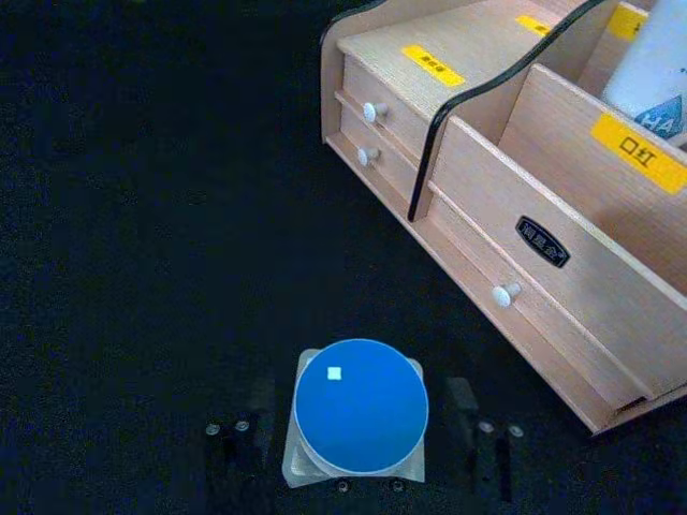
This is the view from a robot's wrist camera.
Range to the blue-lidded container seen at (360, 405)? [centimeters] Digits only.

16.7

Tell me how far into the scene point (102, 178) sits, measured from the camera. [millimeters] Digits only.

309

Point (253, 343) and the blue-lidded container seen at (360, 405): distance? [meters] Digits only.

0.092

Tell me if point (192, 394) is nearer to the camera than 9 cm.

no

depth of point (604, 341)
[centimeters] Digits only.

19.5

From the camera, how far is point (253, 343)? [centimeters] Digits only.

23.9

